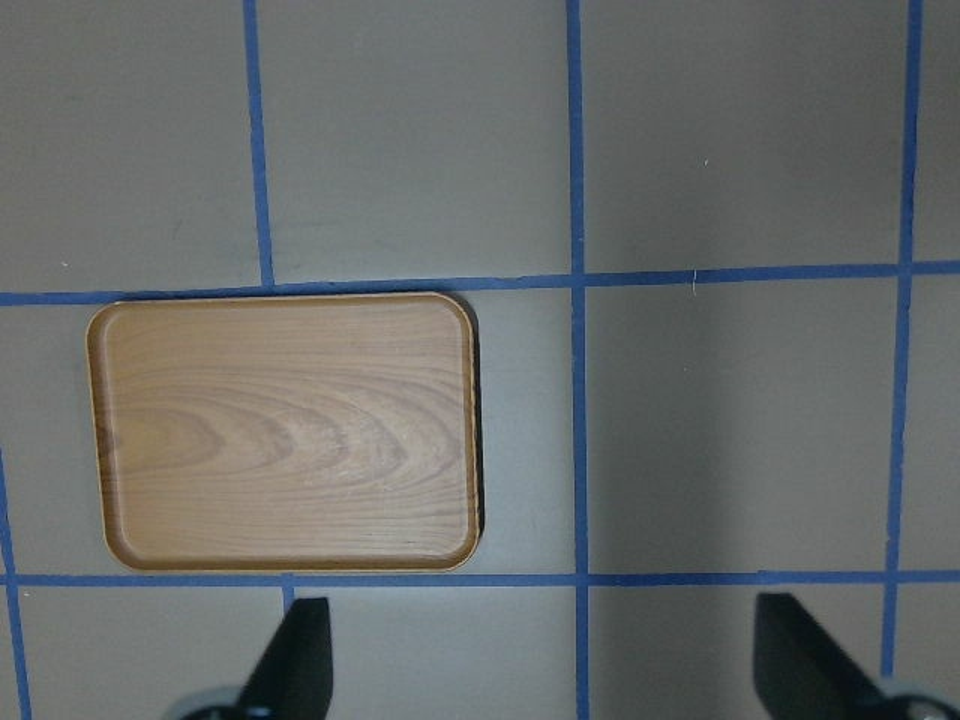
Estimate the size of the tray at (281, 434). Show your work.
True size ≈ 30.9 cm
Opposite edges: (97, 440), (475, 429)
Apparent size = √((475 − 97)² + (440 − 429)²) = 378 px
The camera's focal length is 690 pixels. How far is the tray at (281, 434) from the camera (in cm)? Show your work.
Depth = focal length × true size / apparent size = 690 × 30.9 / 378 = 56.4 cm
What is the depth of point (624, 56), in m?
0.508
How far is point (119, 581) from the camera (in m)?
0.582
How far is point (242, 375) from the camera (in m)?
0.552
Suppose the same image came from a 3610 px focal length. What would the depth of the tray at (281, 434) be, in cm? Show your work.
Depth = focal length × true size / apparent size = 3610 × 30.9 / 378 = 295.1 cm
